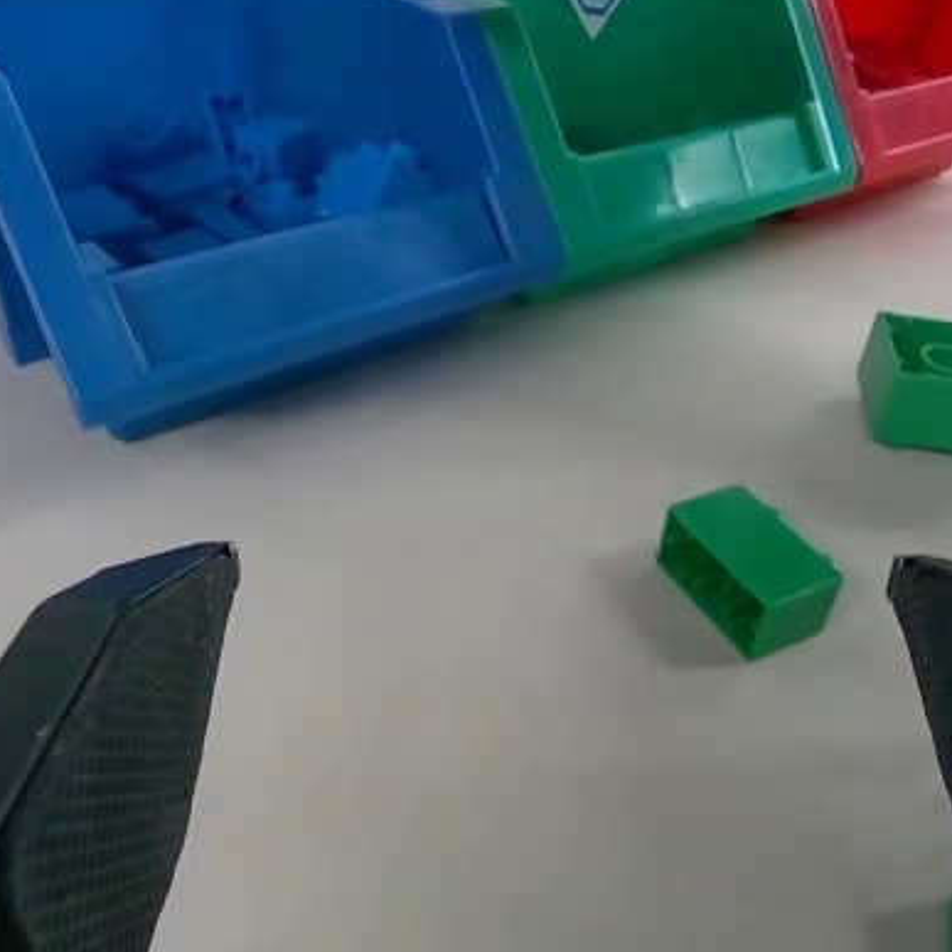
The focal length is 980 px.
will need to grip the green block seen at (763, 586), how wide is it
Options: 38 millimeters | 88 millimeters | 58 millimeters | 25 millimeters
25 millimeters
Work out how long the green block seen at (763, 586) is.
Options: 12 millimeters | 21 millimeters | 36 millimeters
36 millimeters
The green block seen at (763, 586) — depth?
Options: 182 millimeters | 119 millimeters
182 millimeters
